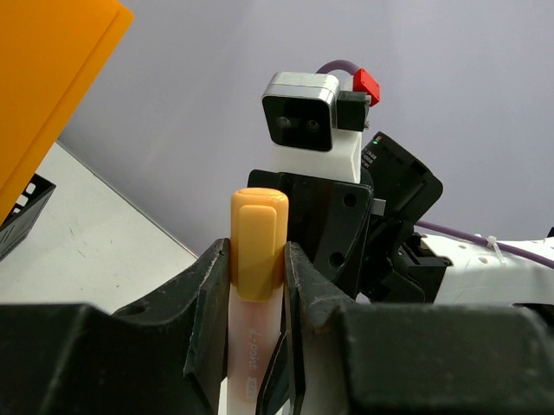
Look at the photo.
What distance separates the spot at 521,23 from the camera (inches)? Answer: 22 inches
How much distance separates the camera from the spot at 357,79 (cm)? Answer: 19 centimeters
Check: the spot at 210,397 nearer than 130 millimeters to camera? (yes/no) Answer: Yes
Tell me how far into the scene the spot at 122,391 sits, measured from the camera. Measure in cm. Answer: 5 centimeters
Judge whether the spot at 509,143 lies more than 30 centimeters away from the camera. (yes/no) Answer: Yes
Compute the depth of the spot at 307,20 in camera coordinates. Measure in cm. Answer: 61 centimeters
